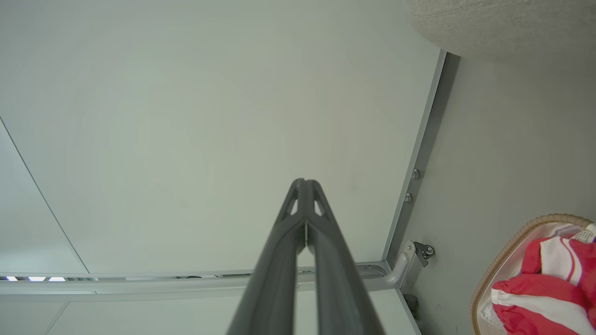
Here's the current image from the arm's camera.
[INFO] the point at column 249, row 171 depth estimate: 27 in
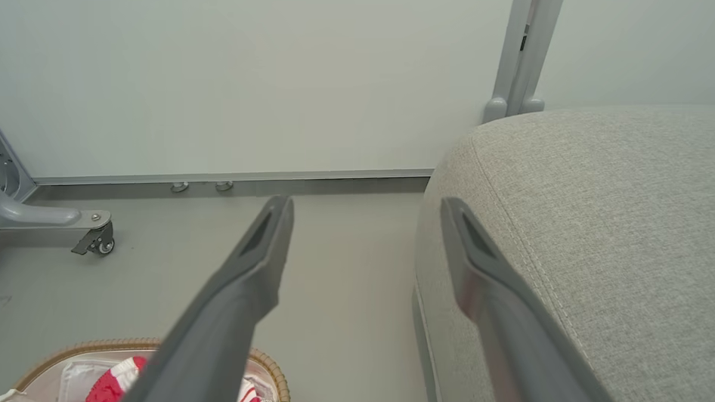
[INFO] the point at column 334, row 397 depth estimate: 20 in
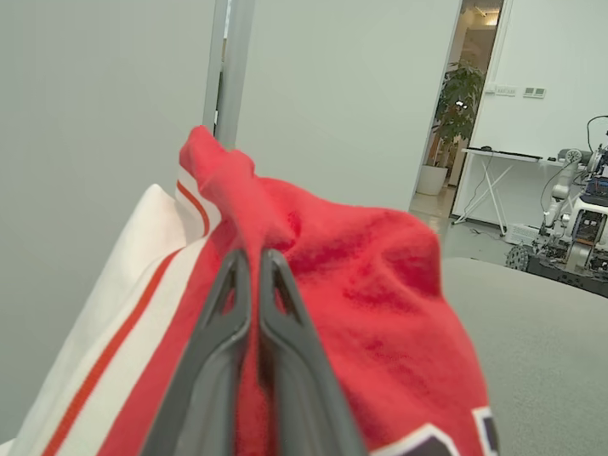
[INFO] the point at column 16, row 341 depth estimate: 20 in
